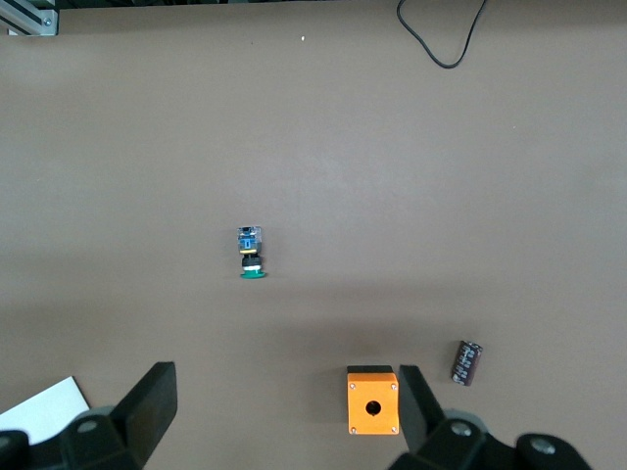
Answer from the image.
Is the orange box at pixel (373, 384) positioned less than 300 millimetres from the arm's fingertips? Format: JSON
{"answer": false}
